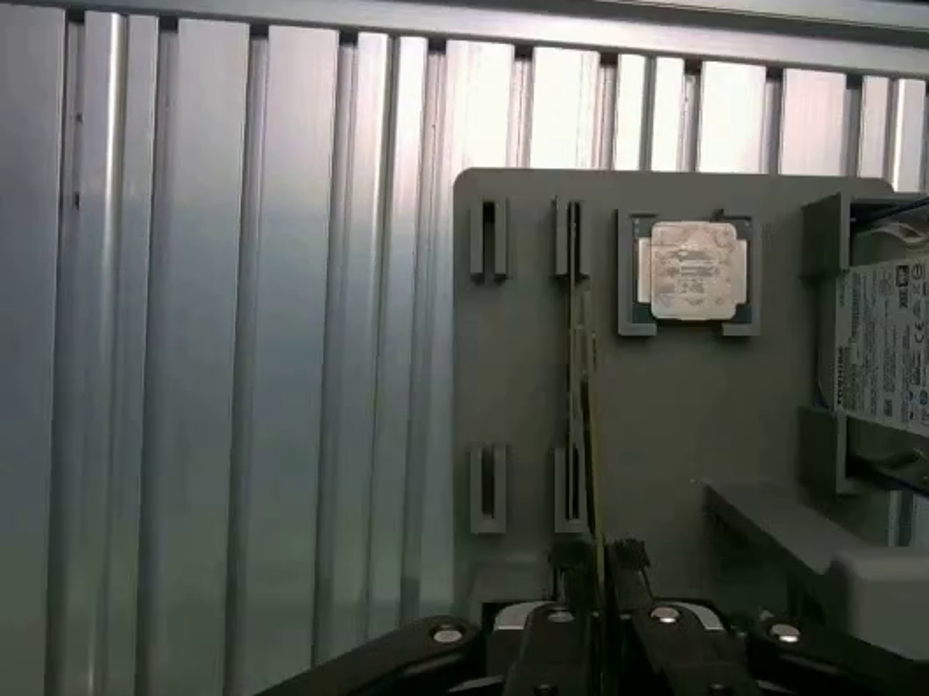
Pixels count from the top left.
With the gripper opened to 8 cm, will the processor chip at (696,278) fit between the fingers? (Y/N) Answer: Y
